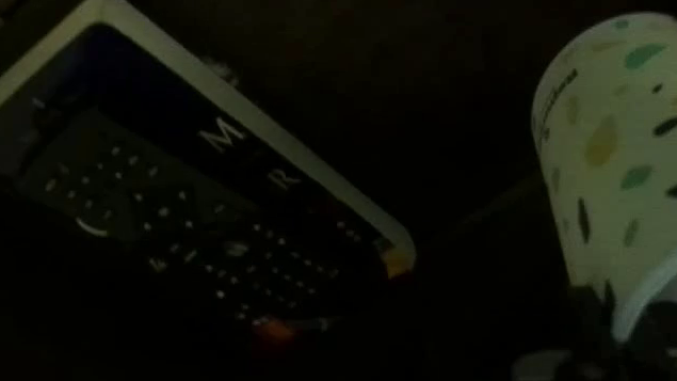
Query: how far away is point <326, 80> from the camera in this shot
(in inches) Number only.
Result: 14.6
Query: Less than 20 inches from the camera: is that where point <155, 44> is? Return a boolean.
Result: True
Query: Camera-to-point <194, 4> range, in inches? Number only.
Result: 13.6
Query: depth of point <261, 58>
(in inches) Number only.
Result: 14.3
